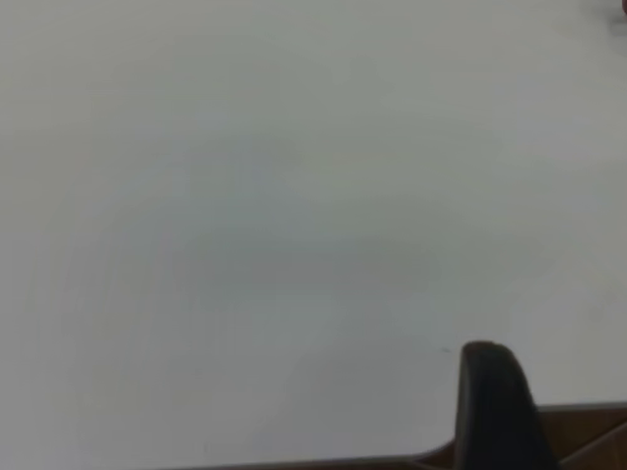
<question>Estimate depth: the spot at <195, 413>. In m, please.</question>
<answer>0.369 metres</answer>
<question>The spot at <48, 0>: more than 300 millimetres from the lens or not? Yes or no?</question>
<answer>yes</answer>
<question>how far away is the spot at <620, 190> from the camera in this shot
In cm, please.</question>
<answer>41.0 centimetres</answer>
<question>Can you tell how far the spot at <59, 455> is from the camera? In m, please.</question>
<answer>0.363 metres</answer>
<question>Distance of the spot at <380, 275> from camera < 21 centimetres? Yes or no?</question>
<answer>no</answer>
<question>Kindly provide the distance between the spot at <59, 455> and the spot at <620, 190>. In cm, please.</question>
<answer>31.3 centimetres</answer>
